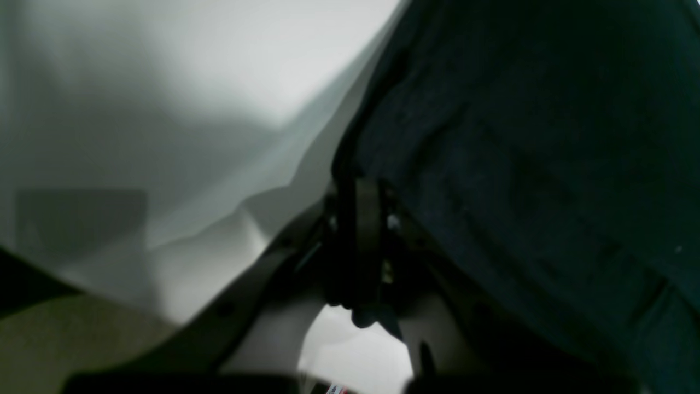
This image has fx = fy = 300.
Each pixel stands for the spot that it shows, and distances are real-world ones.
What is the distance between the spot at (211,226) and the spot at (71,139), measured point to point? 6.7 centimetres
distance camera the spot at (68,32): 11.8 centimetres
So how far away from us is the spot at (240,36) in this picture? 13.5 centimetres
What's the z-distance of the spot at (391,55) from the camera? 14.9 centimetres
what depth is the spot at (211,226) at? 14.6 centimetres
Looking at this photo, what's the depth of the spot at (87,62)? 12.2 centimetres
